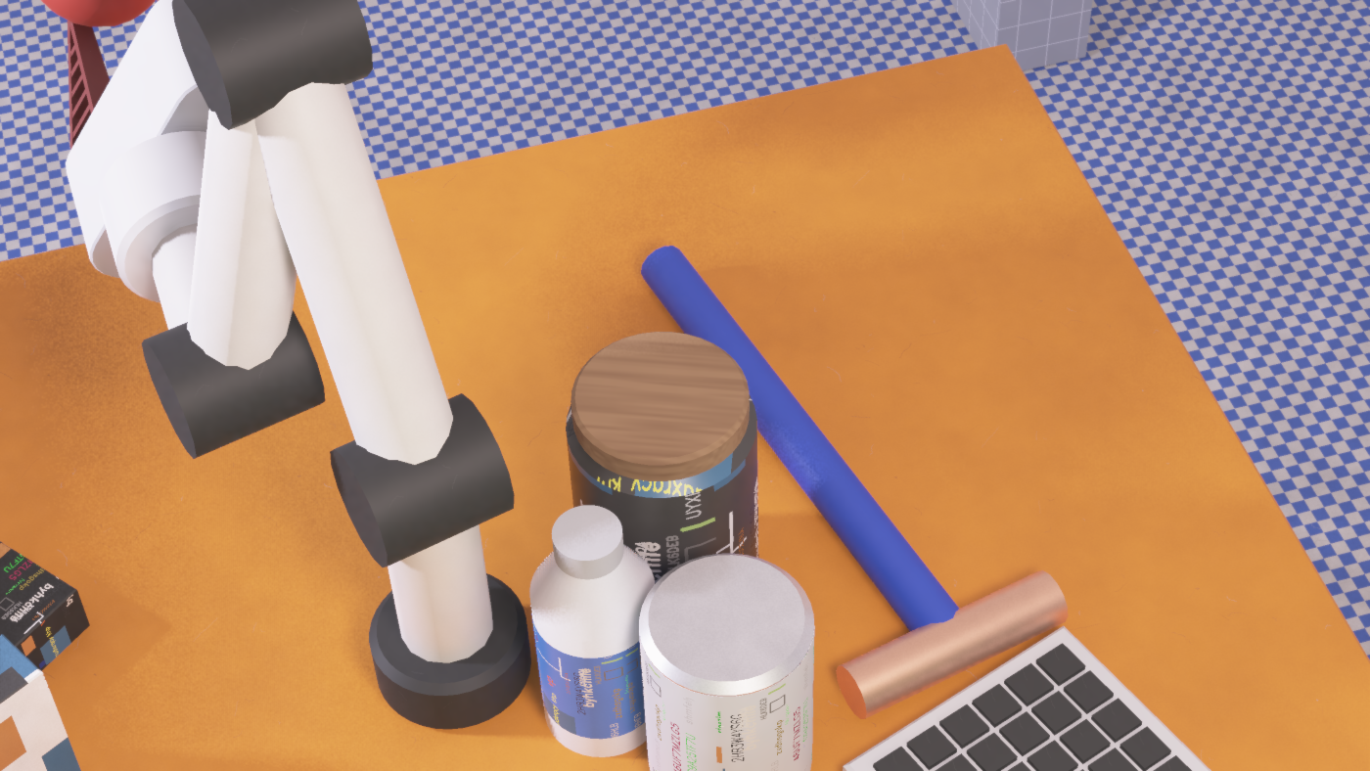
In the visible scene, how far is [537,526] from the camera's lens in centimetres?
119.5

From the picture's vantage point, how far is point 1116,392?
124.2cm

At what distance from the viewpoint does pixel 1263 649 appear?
44.61 inches

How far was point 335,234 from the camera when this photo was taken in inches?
37.97

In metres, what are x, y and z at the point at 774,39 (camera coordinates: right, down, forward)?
(0.096, -0.370, 2.589)

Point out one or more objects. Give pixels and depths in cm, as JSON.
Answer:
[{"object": "hammer", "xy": [862, 525], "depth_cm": 115.8}, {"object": "can", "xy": [728, 667], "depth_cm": 100.1}]

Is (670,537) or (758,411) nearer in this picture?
(670,537)

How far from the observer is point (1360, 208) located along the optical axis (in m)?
2.392

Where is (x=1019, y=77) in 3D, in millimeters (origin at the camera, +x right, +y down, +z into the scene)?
(194, -179, 1407)

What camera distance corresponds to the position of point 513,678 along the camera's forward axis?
111.0cm

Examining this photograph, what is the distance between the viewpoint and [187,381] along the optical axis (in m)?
1.010

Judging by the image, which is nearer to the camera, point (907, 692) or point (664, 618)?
point (664, 618)

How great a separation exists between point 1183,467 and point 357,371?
442 mm

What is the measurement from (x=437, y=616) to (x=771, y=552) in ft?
0.613

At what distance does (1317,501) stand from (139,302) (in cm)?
120.9

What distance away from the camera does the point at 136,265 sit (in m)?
1.075

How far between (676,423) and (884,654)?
153 millimetres

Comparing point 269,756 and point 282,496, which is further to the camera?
point 282,496
